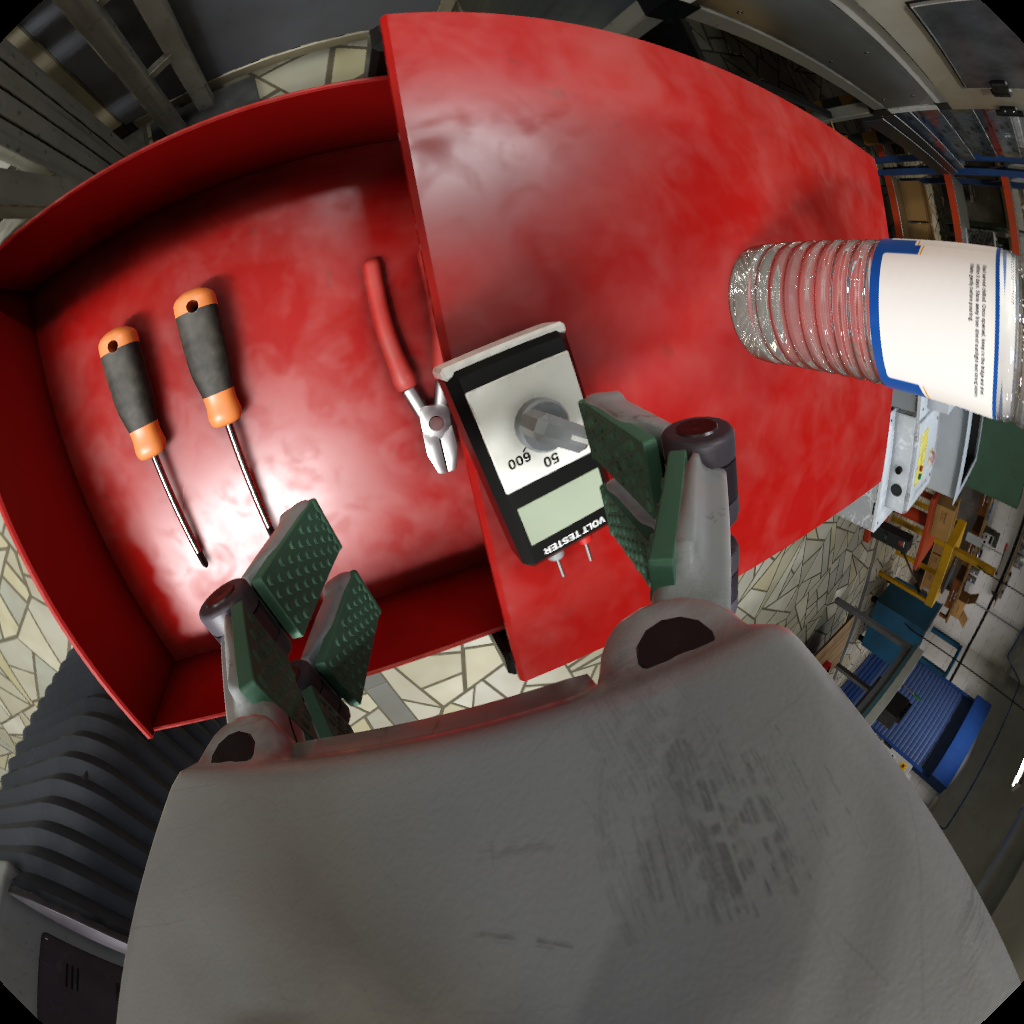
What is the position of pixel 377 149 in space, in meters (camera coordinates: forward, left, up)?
(0.218, 0.100, 0.271)

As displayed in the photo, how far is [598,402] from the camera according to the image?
0.11m

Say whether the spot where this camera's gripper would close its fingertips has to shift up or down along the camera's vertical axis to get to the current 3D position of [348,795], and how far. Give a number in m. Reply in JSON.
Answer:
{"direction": "down", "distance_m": 0.021}

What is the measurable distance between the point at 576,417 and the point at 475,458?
0.05 metres

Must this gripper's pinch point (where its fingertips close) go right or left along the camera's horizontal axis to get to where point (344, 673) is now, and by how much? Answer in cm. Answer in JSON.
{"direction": "left", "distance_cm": 3.5}

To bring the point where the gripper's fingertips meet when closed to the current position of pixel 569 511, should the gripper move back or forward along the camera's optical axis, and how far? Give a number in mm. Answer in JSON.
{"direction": "forward", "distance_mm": 79}

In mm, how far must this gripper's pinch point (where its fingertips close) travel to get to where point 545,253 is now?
148

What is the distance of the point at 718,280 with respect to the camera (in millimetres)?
221

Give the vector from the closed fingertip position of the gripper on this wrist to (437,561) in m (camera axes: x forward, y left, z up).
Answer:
(0.235, 0.052, -0.038)

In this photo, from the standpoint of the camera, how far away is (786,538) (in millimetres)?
348

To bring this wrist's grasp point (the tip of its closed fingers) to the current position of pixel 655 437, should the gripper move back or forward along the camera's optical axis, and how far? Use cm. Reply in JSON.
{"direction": "back", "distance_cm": 3.8}

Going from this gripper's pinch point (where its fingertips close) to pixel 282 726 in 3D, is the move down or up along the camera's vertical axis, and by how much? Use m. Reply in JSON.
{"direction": "down", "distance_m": 0.028}

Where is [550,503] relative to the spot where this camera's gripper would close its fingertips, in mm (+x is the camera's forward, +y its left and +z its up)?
(74, -32, 10)

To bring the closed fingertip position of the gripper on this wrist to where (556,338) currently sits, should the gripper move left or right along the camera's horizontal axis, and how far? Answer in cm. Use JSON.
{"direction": "right", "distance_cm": 3.3}

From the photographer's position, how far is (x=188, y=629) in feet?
0.97

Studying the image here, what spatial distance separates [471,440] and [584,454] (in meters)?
0.06

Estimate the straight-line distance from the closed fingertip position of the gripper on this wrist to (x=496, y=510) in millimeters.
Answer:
83

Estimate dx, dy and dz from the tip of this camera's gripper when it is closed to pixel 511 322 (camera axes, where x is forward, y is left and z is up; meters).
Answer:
(0.062, -0.013, 0.098)

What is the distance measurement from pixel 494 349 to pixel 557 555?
0.11 metres

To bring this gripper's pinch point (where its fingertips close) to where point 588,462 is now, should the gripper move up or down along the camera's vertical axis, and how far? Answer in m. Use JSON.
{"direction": "up", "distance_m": 0.030}
